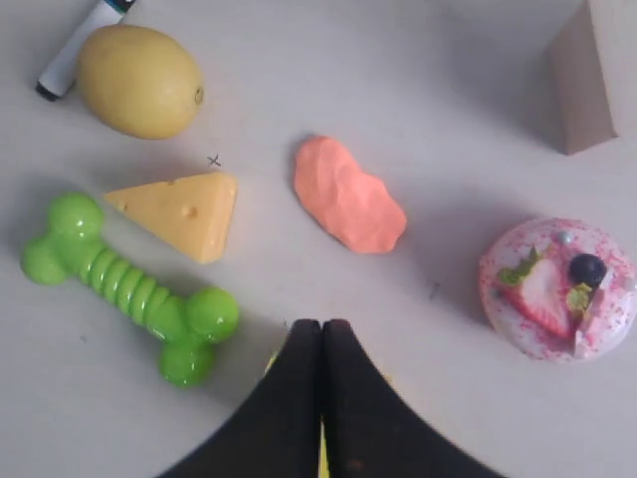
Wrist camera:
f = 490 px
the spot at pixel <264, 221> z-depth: 11.6 inches
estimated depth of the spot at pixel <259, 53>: 11.8 inches
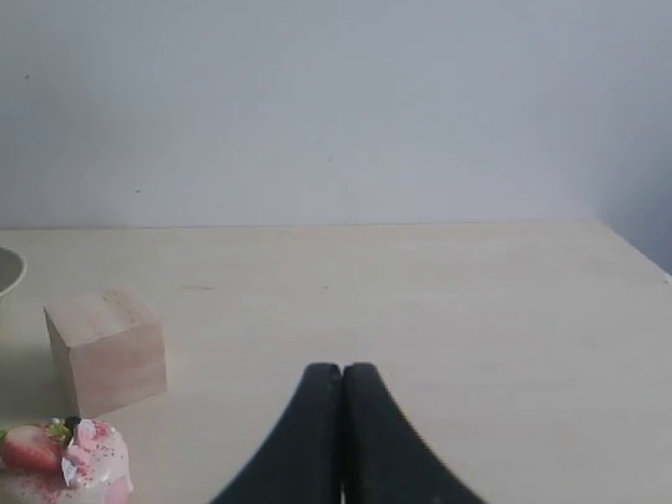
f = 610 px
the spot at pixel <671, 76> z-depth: 26.2 inches
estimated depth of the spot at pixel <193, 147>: 25.7 inches
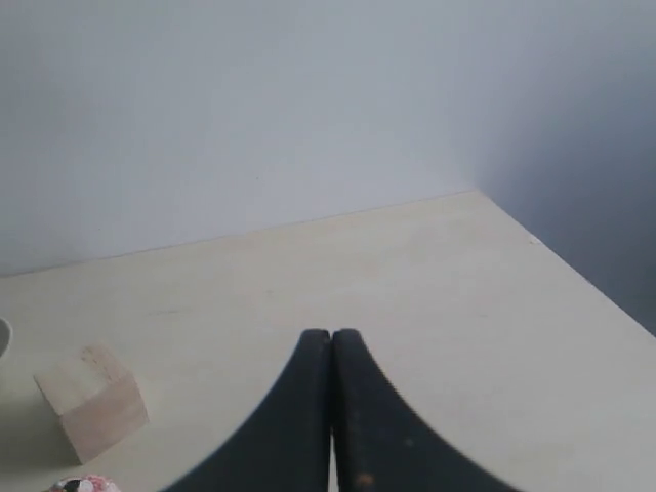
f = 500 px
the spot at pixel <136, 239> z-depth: 26.5 inches
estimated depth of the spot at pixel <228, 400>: 18.1 inches
